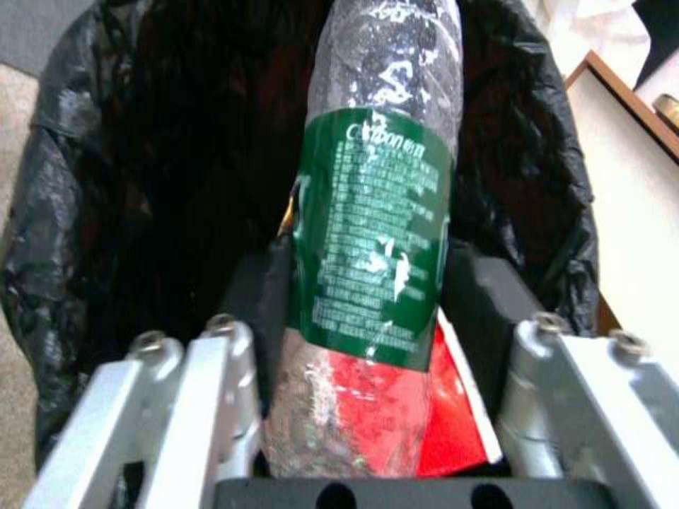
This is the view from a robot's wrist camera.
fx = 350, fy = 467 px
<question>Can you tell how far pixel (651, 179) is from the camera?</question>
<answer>About 47.9 cm.</answer>
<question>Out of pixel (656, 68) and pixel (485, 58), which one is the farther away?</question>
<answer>Pixel (656, 68).</answer>
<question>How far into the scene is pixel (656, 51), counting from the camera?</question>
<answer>About 75.2 cm.</answer>
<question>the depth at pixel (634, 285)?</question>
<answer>About 47.9 cm.</answer>
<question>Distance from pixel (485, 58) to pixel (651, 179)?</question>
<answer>About 43.8 cm.</answer>
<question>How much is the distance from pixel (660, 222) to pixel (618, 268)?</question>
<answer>About 6.5 cm.</answer>
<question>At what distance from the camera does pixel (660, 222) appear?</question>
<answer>About 46.3 cm.</answer>
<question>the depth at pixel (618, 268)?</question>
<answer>About 49.6 cm.</answer>
